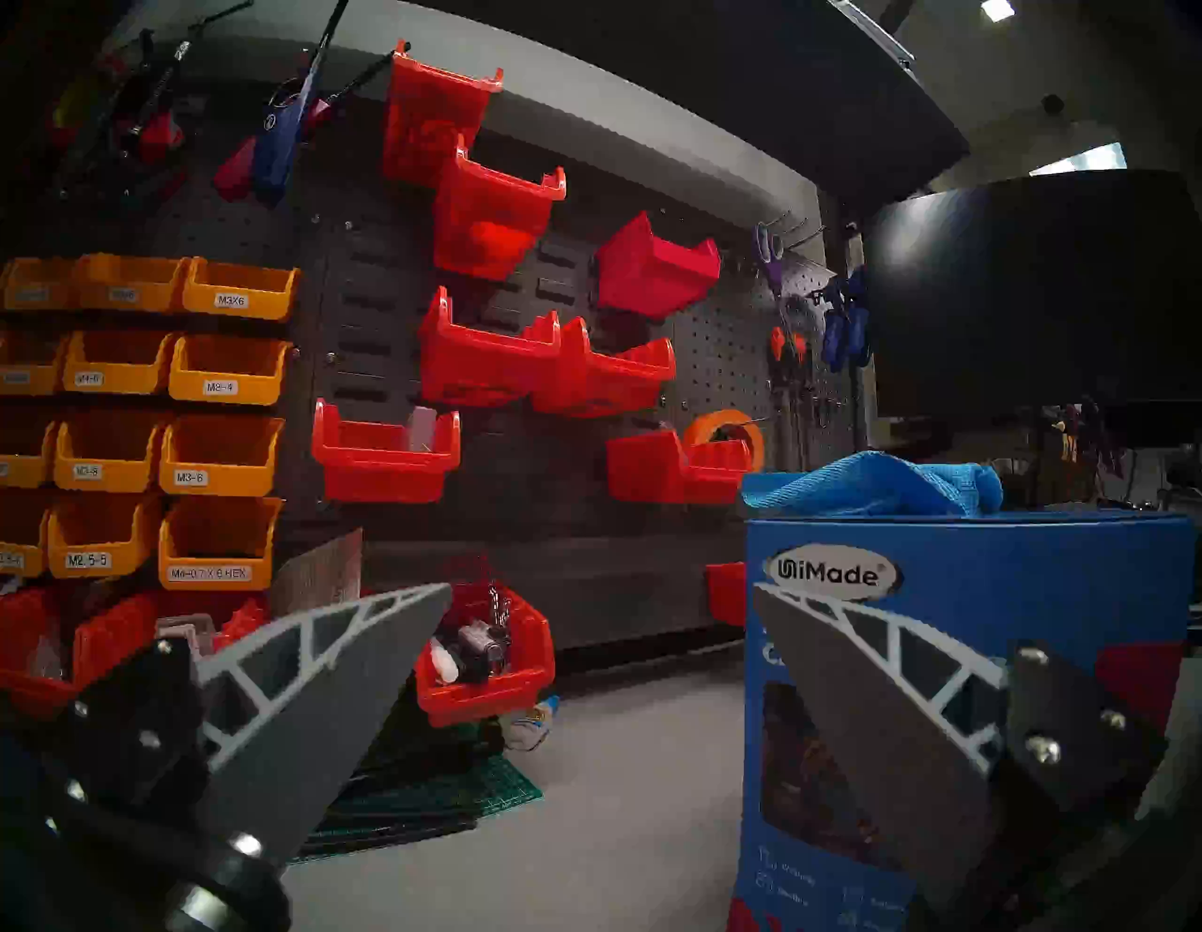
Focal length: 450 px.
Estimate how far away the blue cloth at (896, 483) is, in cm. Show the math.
True span ~ 15.1 cm
Edge pixels: (743, 483), (1000, 484)
Span in pixels = sqrt((1000 - 743)**2 + (484 - 483)**2) = 257 px
Depth = focal length * true span / span in pixels = 450 * 15.1 / 257 = 26.4 cm
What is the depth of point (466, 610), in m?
0.44
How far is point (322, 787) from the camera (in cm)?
6.4
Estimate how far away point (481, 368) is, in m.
0.38
